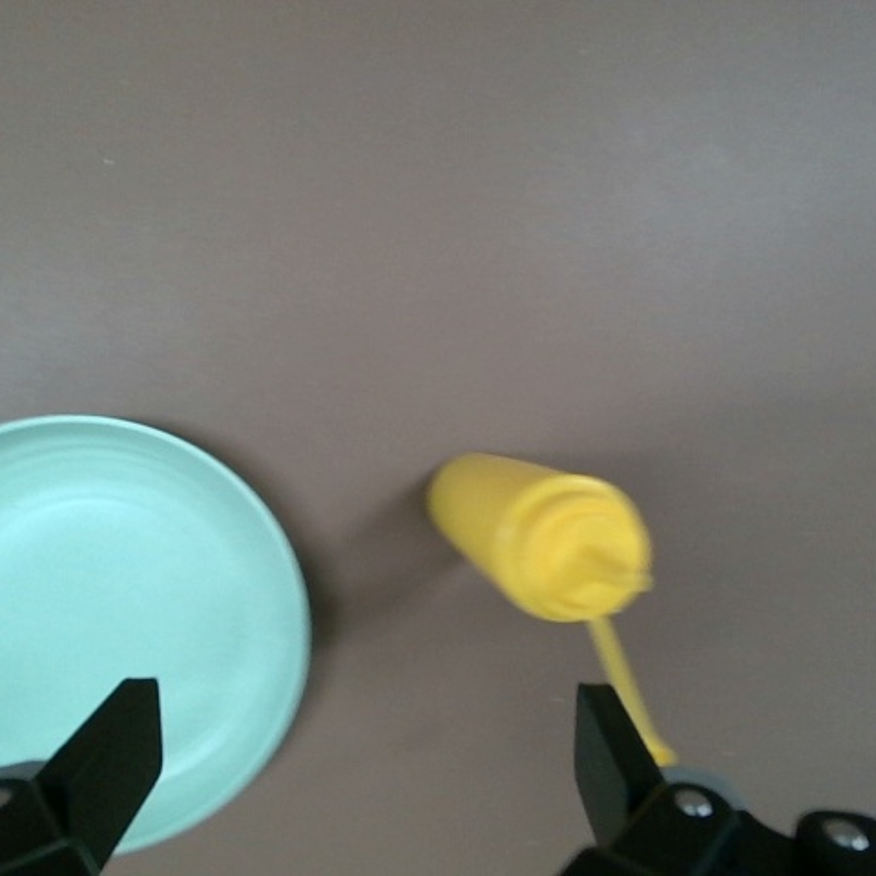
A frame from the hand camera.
closer to TCP (the plate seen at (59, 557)/the yellow squeeze bottle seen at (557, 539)): The yellow squeeze bottle
